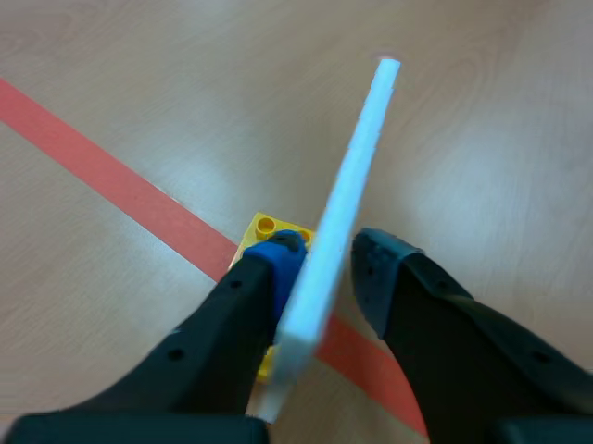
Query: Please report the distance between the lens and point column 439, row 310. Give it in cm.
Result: Around 9.5cm.
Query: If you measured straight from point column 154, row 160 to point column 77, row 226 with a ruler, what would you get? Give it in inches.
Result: roughly 1.9in
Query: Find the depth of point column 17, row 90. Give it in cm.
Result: It's about 19.2cm away.
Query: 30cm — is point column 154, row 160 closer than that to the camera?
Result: yes
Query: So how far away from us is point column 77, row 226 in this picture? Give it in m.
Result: 0.161m, roughly.
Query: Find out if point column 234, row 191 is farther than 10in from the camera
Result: no
